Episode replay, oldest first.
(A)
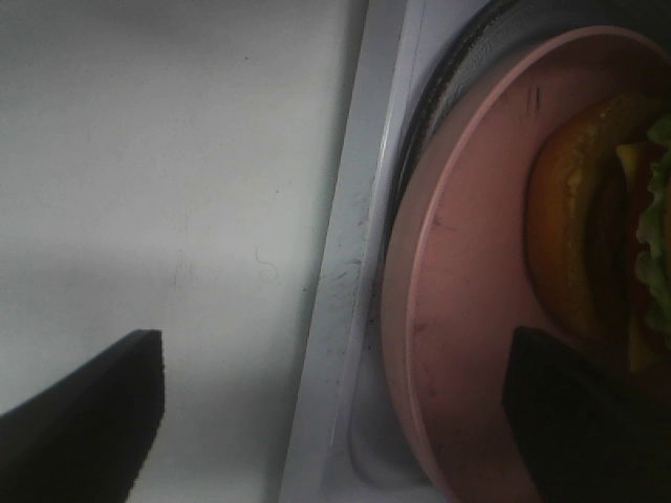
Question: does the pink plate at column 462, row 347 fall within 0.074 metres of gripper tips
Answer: nope

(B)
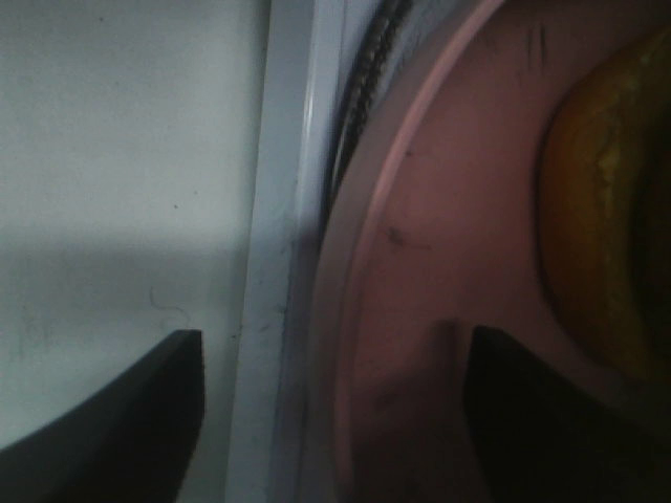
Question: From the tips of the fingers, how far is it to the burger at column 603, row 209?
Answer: approx. 0.085 metres

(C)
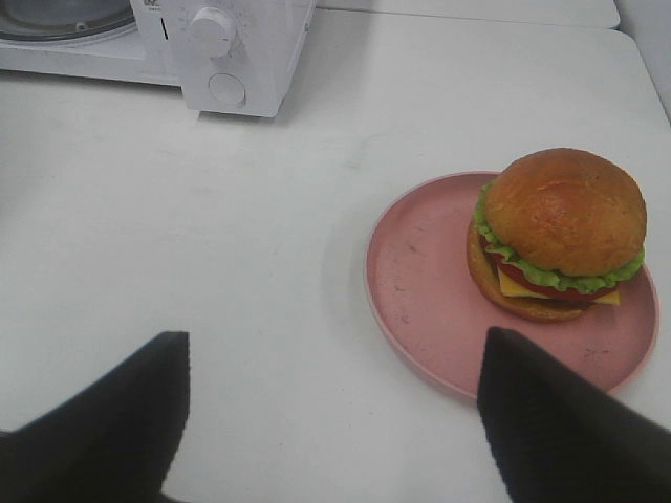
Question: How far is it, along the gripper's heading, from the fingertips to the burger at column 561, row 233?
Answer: approx. 0.211 metres

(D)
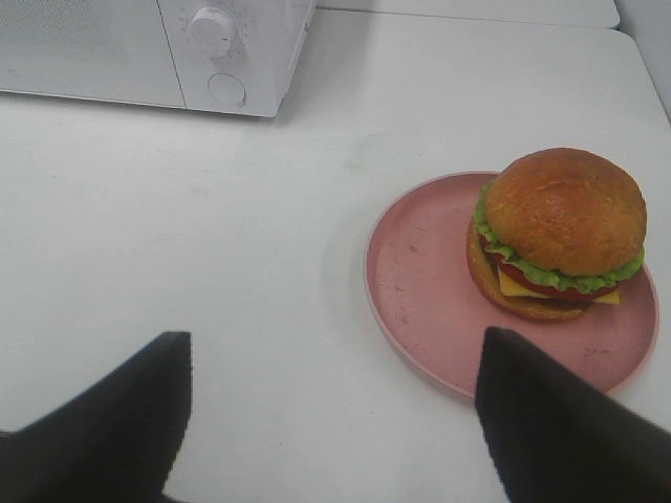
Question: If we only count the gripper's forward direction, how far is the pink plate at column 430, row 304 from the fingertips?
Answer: approx. 0.253 metres

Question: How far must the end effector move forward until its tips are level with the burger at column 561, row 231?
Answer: approx. 0.212 metres

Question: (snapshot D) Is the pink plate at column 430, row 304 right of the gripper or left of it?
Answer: right

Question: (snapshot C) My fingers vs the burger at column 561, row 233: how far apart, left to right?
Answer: right: 0.149 metres

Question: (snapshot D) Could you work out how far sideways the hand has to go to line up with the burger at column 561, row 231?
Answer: right: 0.150 metres

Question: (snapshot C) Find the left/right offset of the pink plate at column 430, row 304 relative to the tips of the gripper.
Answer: right: 0.078 metres

